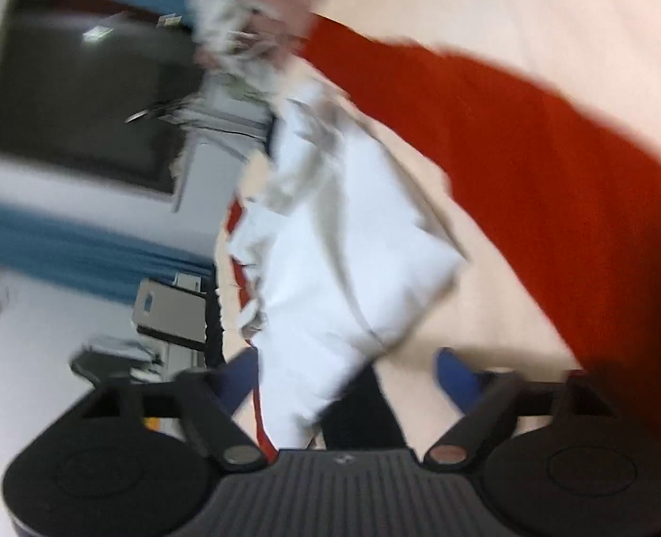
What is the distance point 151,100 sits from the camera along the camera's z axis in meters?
1.559

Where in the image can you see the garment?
(341, 260)

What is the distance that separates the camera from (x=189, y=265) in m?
2.001

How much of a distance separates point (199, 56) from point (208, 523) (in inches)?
60.96

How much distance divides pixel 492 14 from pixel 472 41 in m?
0.029

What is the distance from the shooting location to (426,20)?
270 mm

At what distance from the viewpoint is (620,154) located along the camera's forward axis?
105 mm

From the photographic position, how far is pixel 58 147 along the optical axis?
1.511 m

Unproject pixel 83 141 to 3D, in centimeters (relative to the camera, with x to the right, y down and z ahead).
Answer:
(-142.7, -72.4, 155.4)

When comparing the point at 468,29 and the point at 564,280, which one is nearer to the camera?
the point at 564,280

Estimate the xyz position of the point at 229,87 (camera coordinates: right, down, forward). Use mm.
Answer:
(-447, -782, 1342)

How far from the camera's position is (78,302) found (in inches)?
71.14

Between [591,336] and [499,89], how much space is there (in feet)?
0.491

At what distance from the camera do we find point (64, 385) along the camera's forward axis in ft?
4.496

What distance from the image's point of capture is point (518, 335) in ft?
0.473

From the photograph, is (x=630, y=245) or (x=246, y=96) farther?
(x=246, y=96)

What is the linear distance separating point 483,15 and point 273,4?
0.978 metres

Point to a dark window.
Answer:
(80, 94)

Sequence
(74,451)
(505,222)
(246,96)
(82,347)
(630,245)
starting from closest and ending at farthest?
(74,451)
(630,245)
(505,222)
(246,96)
(82,347)
